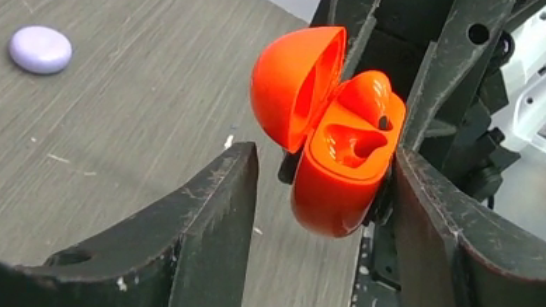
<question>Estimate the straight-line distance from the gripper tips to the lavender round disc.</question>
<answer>40.7 centimetres.</answer>
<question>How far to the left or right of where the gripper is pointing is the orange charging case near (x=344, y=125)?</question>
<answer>0.6 centimetres right.</answer>
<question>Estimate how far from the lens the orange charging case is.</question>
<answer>13.6 centimetres.</answer>
